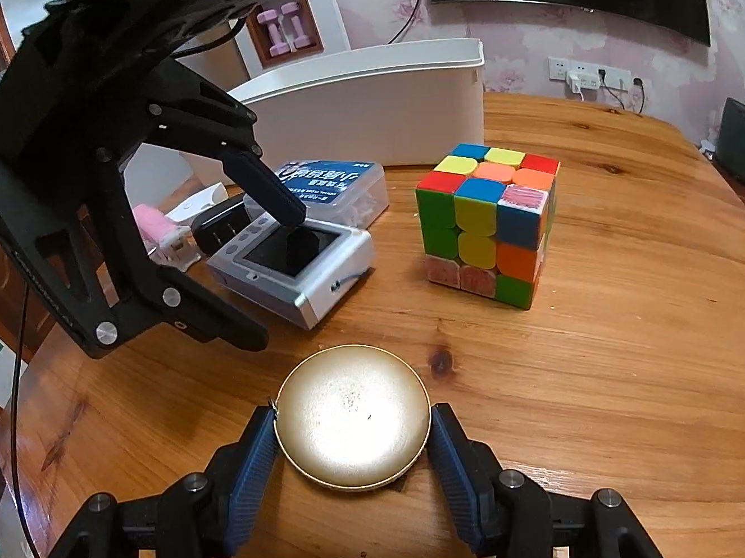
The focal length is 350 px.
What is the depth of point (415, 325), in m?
0.152
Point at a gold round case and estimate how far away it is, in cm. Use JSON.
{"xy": [353, 423], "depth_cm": 10.1}
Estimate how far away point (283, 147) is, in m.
0.262
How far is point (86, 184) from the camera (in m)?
0.069
